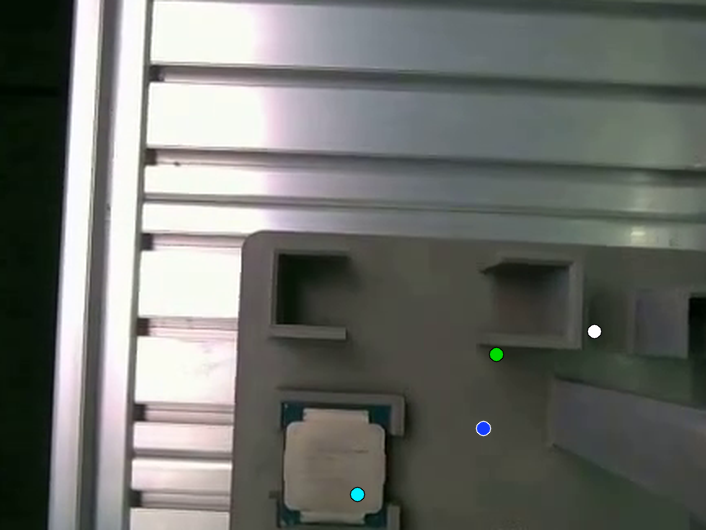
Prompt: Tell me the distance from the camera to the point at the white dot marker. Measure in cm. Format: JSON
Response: {"estimate_cm": 29.9}

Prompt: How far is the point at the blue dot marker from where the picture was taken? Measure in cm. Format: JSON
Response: {"estimate_cm": 29.2}

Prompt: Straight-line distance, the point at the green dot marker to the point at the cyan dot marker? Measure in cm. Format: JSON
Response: {"estimate_cm": 8.8}

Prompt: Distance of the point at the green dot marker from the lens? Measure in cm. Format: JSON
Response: {"estimate_cm": 29.5}

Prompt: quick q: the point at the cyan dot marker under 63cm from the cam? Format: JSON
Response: {"estimate": true}

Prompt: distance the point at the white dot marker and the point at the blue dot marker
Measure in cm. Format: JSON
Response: {"estimate_cm": 6.7}

